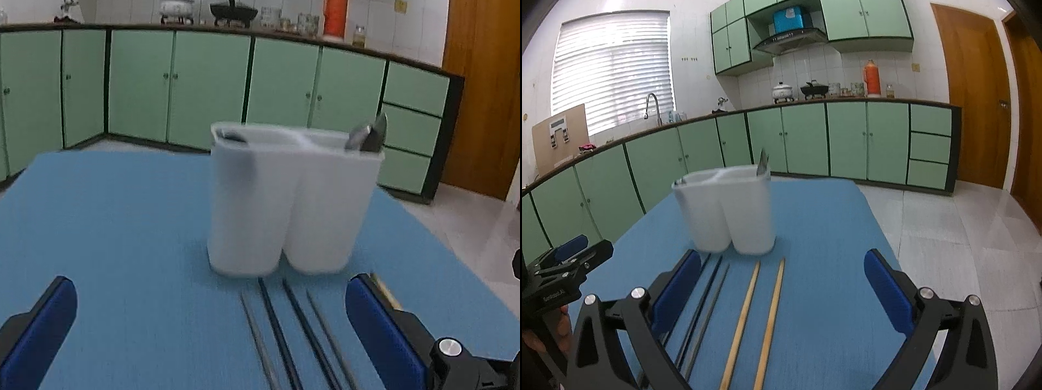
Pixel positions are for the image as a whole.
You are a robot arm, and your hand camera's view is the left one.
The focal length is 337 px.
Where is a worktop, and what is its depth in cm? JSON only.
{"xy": [102, 247], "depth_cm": 31.1}
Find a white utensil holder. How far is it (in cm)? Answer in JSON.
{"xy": [288, 203], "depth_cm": 26.9}
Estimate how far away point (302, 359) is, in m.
0.209
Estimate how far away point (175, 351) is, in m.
0.210
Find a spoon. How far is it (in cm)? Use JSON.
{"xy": [371, 140], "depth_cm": 28.5}
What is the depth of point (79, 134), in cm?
192.6
